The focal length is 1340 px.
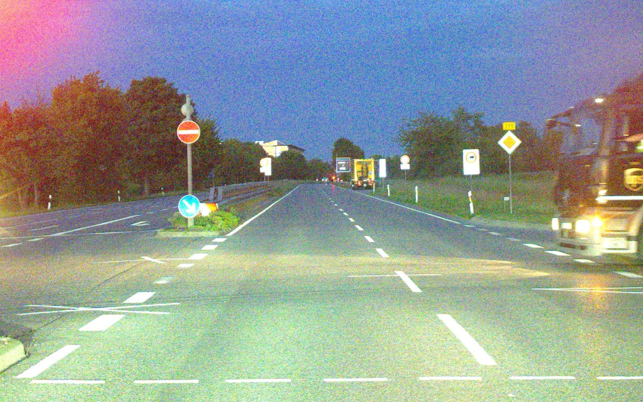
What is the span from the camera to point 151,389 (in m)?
9.62

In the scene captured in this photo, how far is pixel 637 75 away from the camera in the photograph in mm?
22192

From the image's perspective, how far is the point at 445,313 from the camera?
1510 centimetres

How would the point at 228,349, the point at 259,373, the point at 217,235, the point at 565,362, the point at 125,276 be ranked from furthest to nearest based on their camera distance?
1. the point at 217,235
2. the point at 125,276
3. the point at 228,349
4. the point at 565,362
5. the point at 259,373

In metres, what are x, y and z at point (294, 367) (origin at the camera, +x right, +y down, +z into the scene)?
(-0.22, 1.33, 10.81)

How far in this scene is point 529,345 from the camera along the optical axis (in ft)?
40.0

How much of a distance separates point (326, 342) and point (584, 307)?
464 centimetres

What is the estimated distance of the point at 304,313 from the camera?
15.2m

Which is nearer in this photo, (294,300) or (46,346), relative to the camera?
(46,346)

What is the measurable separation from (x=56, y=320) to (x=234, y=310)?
2.16 m

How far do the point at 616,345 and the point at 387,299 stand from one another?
5.03 m

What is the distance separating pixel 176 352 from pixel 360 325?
2.67m

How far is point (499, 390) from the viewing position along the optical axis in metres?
9.71

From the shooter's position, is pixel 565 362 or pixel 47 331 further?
pixel 47 331

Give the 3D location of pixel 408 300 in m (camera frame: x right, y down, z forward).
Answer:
(1.08, 1.23, 16.66)

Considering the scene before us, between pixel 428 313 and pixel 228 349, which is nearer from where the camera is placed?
pixel 228 349

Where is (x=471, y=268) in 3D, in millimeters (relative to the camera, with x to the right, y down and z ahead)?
(2532, 1127, 22730)

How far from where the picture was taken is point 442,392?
9.49 metres

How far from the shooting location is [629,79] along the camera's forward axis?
2221cm

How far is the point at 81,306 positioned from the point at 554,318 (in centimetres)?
551

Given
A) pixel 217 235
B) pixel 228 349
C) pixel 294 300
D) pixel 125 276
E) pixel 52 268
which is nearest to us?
pixel 228 349

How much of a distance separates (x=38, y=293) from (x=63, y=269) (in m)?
4.96

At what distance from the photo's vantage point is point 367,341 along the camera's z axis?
41.1ft
